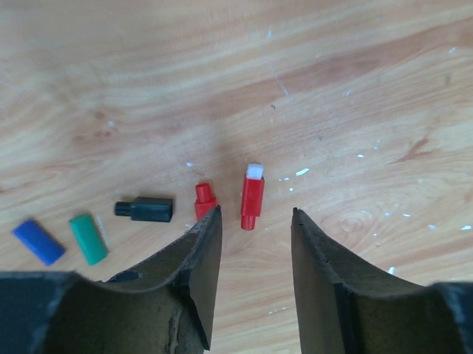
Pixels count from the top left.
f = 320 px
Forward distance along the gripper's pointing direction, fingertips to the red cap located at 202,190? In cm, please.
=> 3.5 cm
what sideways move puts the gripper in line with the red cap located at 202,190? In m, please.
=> left by 0.033 m
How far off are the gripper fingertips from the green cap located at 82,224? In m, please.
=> 0.116 m
